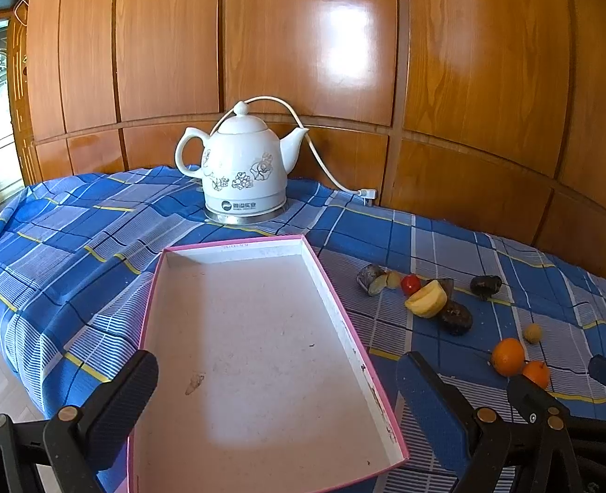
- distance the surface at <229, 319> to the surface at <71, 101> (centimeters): 104.7
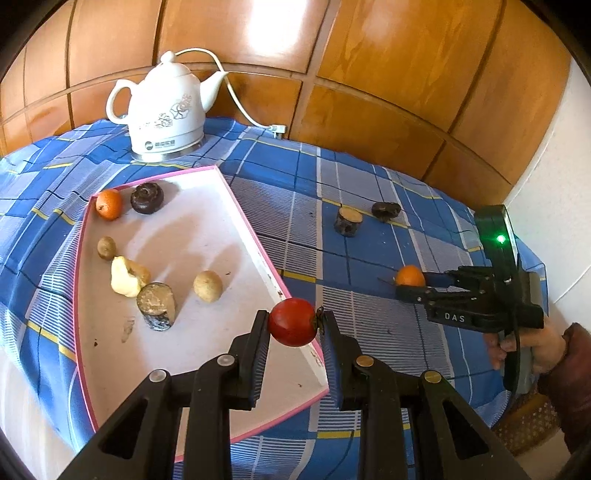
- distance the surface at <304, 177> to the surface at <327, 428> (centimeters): 36.1
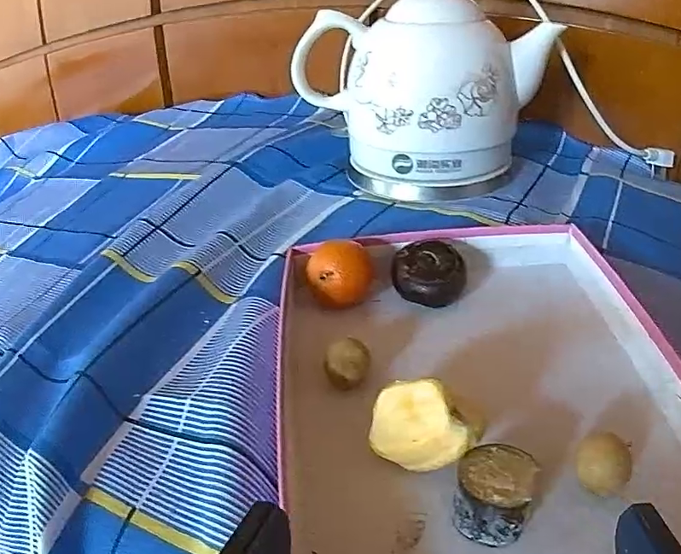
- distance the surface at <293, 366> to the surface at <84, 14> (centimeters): 89.0
